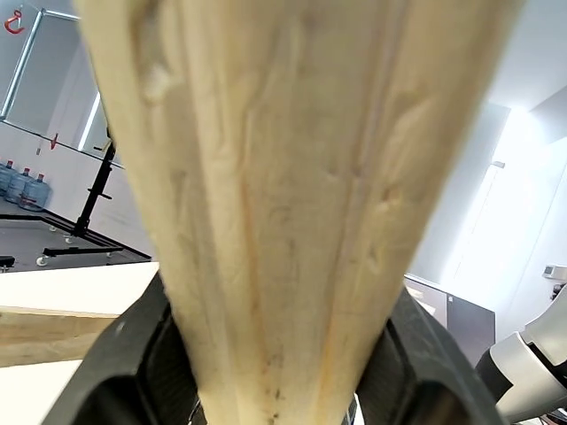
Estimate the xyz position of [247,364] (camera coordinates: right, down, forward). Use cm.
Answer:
(-0.8, 3.2, 6.4)

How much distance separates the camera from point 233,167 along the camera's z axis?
5.0cm

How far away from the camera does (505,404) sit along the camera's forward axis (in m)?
0.283

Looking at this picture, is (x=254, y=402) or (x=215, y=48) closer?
(x=215, y=48)

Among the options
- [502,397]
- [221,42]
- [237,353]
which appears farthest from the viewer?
[502,397]

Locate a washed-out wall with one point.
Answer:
(509,176)

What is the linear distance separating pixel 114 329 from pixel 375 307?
6.0 centimetres

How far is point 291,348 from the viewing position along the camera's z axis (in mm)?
62

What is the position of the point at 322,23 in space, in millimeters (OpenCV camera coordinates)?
(6, -32, 41)

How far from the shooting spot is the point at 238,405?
0.071m

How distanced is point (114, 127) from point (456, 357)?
0.087 metres

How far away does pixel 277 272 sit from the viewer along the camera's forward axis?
0.181 feet

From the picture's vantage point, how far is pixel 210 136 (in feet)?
0.159

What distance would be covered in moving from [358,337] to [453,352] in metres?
0.021

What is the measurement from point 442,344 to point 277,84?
6.6 centimetres

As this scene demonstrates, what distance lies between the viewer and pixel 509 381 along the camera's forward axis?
28.3 centimetres

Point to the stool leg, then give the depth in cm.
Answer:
[292, 176], 5.0 cm

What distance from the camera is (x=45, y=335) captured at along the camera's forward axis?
0.264 meters
